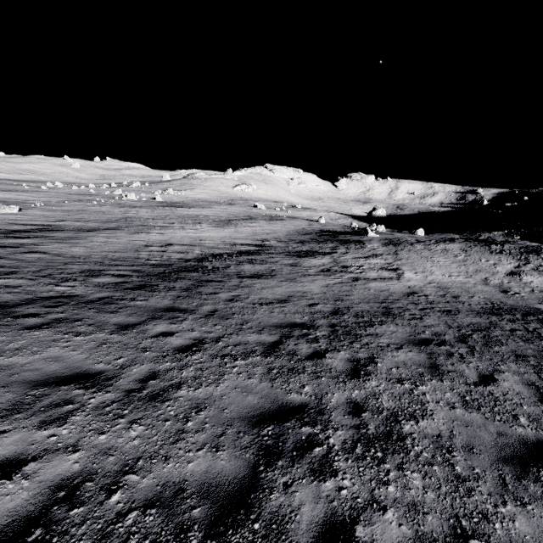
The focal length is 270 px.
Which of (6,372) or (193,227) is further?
(193,227)

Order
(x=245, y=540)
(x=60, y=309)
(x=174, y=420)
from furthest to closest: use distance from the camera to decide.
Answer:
1. (x=60, y=309)
2. (x=174, y=420)
3. (x=245, y=540)

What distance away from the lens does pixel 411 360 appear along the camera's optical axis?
7211 millimetres

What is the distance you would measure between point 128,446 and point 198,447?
98 cm

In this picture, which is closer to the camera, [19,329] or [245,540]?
[245,540]

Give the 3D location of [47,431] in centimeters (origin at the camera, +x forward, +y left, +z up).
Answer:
(401, 331, -236)

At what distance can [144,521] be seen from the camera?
2.98 metres

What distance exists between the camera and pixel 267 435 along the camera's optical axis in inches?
170

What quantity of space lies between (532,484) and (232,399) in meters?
4.66

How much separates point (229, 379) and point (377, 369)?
357 cm

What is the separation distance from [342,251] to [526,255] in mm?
14851

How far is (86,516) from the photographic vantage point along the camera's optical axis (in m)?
2.98

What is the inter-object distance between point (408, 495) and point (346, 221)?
2654 inches

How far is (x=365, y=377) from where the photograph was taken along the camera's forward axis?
20.4 feet

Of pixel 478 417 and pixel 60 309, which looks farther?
pixel 60 309

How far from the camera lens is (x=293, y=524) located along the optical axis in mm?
3076

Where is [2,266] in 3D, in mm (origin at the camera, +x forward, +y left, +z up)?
(12359, 12224, 212)

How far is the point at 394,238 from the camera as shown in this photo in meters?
31.3

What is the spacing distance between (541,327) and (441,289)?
5260 millimetres

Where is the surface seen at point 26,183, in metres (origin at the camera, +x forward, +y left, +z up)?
(68.38, 61.64, 22.12)

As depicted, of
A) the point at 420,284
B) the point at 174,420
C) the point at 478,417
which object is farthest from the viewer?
the point at 420,284

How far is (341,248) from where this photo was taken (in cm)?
2609

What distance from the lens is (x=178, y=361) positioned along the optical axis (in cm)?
617
